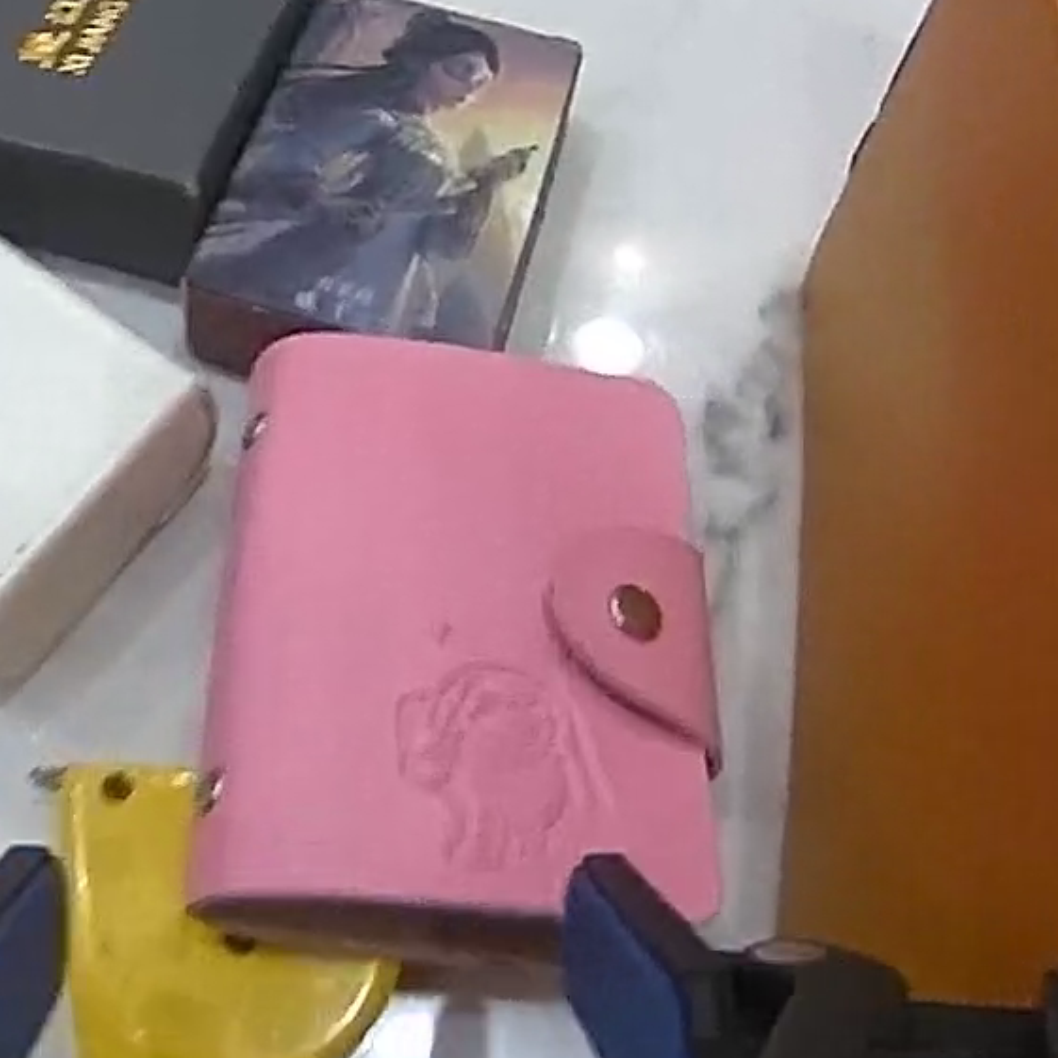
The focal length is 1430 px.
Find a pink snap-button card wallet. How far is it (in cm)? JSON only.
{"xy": [457, 651], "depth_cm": 20.9}
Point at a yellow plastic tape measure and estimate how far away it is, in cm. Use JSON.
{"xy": [202, 981], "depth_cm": 20.3}
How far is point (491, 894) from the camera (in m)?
0.188
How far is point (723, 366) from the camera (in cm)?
27.5
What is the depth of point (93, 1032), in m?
0.200
